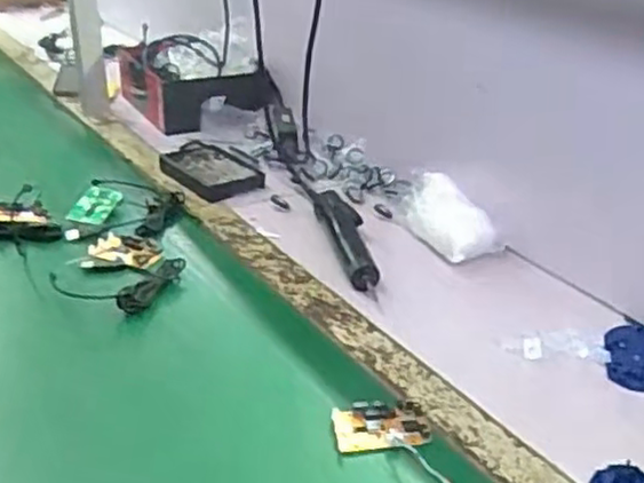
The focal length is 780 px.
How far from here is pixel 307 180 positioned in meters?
1.17

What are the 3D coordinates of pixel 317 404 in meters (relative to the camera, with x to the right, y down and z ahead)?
(-0.004, 0.143, 0.687)

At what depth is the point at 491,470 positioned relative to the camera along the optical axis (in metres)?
0.62

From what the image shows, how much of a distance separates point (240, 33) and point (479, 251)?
73.1 centimetres

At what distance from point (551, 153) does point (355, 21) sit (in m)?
0.40

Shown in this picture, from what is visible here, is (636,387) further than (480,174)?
No

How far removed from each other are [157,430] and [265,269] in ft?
0.91

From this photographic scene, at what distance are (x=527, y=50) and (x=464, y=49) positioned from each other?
5.36 inches

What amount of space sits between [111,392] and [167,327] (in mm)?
105

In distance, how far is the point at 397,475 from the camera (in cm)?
61.0

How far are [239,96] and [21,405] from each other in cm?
73.8

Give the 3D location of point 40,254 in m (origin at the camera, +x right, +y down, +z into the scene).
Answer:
(-0.334, 0.016, 0.947)

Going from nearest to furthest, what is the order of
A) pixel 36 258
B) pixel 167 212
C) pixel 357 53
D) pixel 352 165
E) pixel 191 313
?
pixel 191 313 → pixel 36 258 → pixel 167 212 → pixel 352 165 → pixel 357 53

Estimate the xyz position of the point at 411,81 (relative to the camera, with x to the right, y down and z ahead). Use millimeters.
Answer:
(149, -266, 1303)

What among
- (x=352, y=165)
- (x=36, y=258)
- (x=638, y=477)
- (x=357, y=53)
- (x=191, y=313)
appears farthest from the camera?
(x=357, y=53)

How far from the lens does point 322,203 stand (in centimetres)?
101.4

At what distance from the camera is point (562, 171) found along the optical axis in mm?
1133

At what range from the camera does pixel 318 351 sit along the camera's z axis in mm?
764

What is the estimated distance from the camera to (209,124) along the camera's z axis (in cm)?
133.4

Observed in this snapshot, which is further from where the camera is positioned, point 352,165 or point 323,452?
point 352,165

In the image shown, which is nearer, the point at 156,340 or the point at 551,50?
the point at 156,340

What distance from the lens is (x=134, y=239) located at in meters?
0.96

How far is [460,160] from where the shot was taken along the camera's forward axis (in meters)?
1.33
